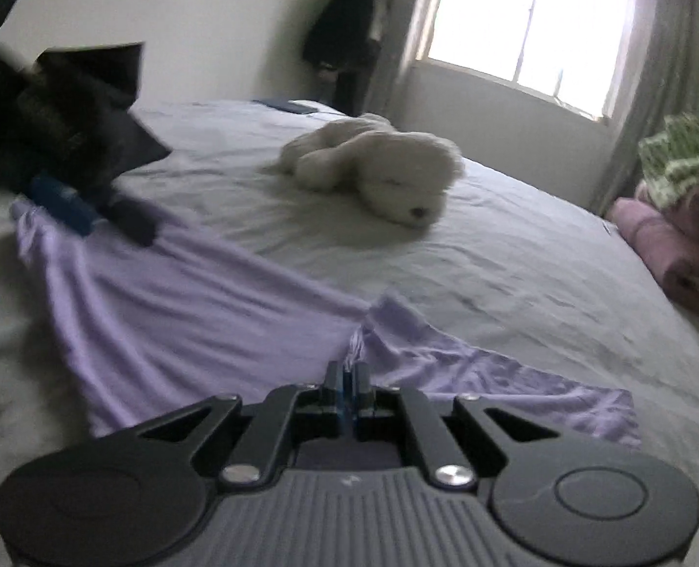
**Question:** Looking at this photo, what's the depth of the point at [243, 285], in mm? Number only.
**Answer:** 236

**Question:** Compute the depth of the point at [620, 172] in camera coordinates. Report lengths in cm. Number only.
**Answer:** 159.3

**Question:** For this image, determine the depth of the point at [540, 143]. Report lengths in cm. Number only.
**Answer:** 191.7

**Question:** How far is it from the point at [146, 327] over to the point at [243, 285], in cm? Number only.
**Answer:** 7.5

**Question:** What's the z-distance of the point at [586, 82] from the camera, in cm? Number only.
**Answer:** 174.5

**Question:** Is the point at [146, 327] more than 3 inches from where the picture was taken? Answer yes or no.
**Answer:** Yes.

